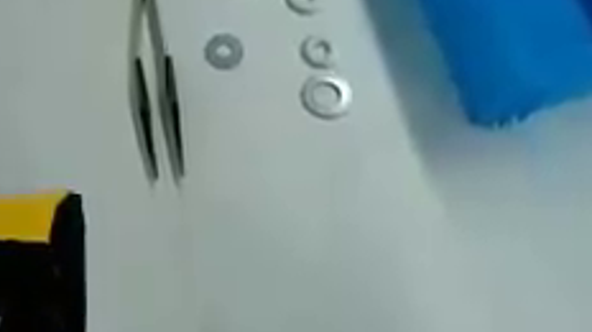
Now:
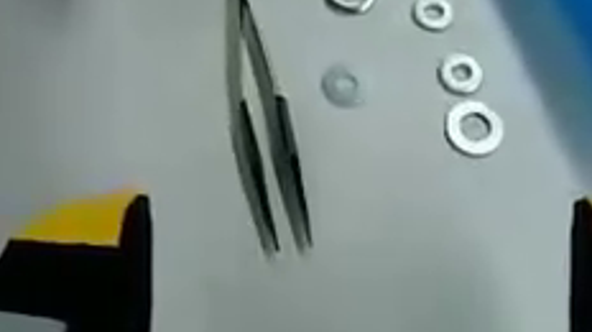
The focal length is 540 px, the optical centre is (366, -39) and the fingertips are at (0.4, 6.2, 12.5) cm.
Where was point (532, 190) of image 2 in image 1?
[372, 151]
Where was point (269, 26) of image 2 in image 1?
[166, 0]
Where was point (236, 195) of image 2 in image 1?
[127, 132]
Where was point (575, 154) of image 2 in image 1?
[415, 125]
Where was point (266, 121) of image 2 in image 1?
[156, 75]
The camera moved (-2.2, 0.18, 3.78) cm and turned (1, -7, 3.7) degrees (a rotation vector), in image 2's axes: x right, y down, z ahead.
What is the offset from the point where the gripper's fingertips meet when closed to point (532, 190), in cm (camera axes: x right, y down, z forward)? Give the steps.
Same point in image 1: (372, 151)
Lens distortion: too large to triangulate
Depth ~ 15.4 cm
Right of the camera ~ 5.2 cm
Down from the camera ~ 7.2 cm
Offset = (right, down, depth) - fingertips = (5.2, 7.2, 15.4) - (0.4, 6.2, 12.5) = (4.8, 1.0, 2.9) cm
Between the fingers? no
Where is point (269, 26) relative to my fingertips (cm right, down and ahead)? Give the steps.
Same point in image 1: (166, 0)
Lens distortion: too large to triangulate
Depth ~ 19.0 cm
Right of the camera = (x - centre x) * depth / focal length = (269 - 366) * 19.0 / 540 = -3.4 cm
Down from the camera = (y - centre y) * depth / focal length = (26 - (-39)) * 19.0 / 540 = 2.3 cm
Offset = (right, down, depth) - fingertips = (-3.4, 2.3, 19.0) - (0.4, 6.2, 12.5) = (-3.8, -3.9, 6.5) cm
Between the fingers? no
